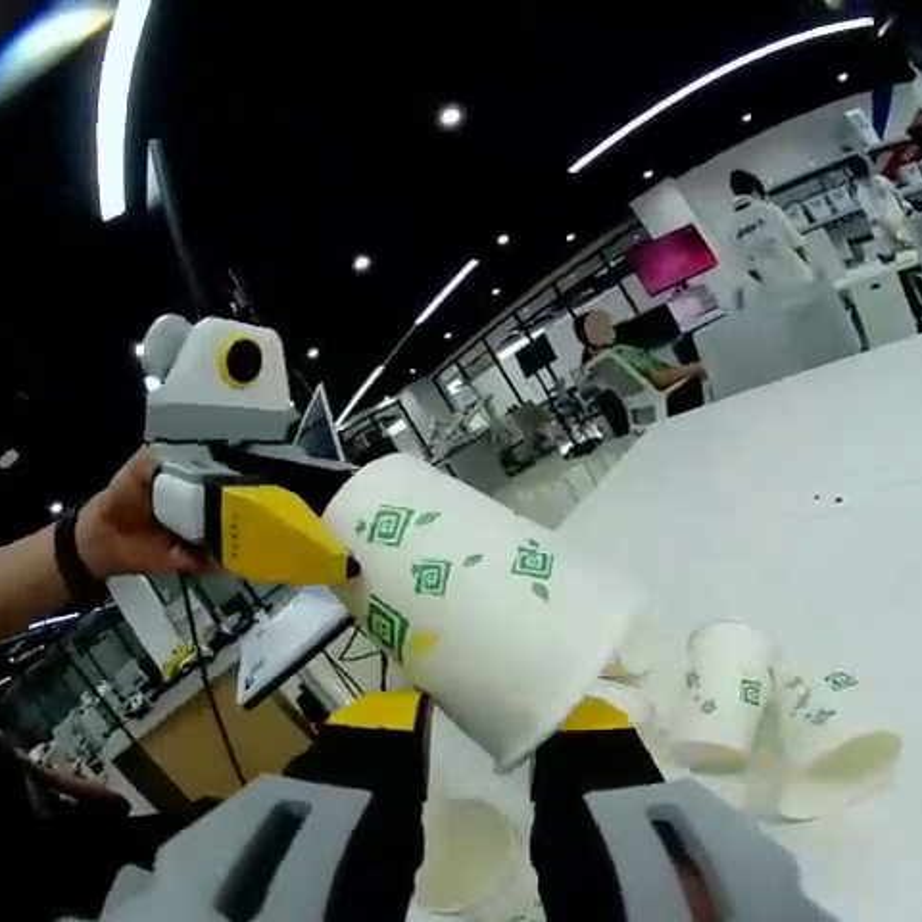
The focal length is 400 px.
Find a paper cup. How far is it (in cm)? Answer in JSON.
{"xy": [494, 613], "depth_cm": 8.9}
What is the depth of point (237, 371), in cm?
16.7
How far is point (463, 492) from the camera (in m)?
0.116
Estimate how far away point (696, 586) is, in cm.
36.8
